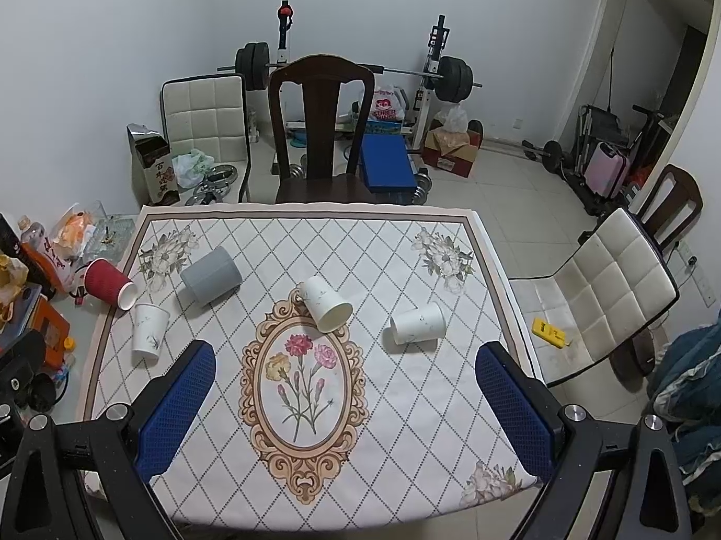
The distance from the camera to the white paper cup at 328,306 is 21 inches.
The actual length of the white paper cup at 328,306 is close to 4 inches.
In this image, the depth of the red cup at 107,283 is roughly 20 inches.
